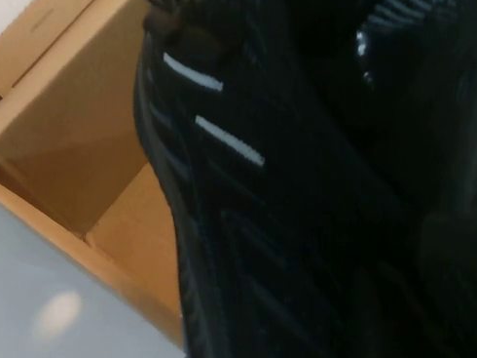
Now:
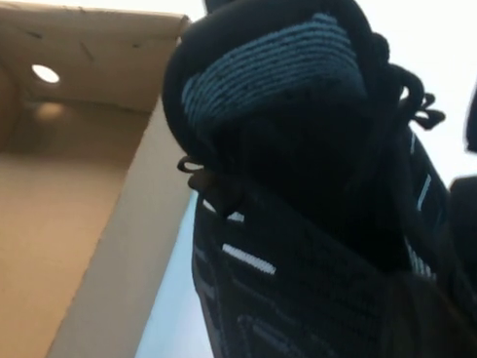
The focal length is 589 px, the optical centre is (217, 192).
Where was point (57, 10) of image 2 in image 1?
out of view
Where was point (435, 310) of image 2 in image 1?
on the gripper
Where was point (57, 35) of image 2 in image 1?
out of view
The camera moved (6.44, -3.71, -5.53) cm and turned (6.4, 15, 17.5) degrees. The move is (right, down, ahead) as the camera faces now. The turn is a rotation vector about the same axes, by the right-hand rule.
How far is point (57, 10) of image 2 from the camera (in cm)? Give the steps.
Match in image 1: out of view, so can't triangulate
Depth by eye ≈ 44.8 cm
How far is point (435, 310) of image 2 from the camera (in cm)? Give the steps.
Match in image 1: it moves with the camera, so can't triangulate
Depth by eye ≈ 9.1 cm
